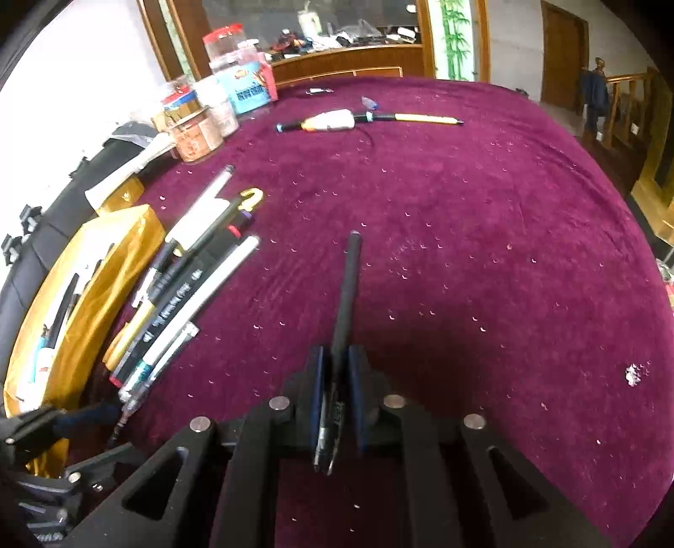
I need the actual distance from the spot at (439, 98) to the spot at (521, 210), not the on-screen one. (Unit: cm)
The distance is about 35.5 centimeters.

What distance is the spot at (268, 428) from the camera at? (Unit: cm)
Its depth is about 6.6 centimeters.

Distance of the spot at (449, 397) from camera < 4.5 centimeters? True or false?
false

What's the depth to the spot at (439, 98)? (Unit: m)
0.367 meters or so.

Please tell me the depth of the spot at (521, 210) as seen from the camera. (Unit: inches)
6.5 inches, roughly.

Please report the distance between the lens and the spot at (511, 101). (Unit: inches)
I'd estimate 13.5 inches.

